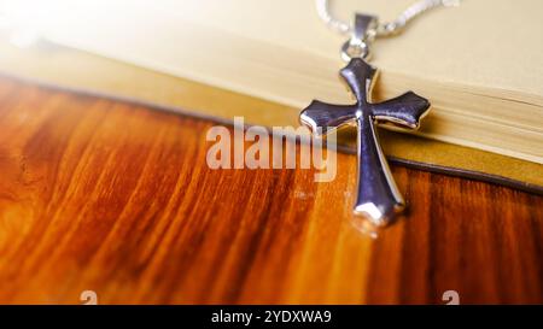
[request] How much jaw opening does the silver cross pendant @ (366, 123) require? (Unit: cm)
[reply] 2.5 centimeters
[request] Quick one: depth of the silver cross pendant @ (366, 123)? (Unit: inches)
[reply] 7.4 inches
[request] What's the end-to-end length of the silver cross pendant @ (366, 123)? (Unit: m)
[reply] 0.045 meters
